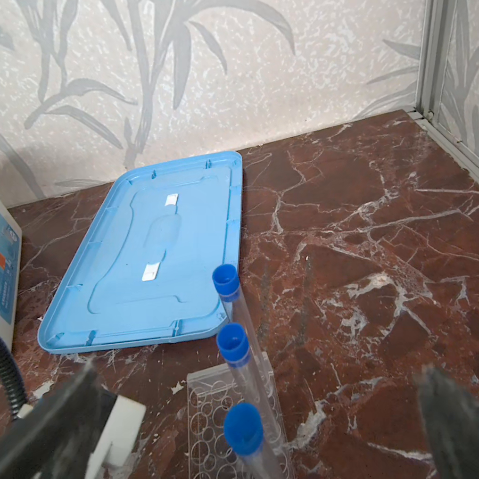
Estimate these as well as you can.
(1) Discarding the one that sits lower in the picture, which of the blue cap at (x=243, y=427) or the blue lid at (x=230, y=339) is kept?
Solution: the blue lid
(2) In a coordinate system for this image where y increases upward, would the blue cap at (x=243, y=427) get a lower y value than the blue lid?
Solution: yes
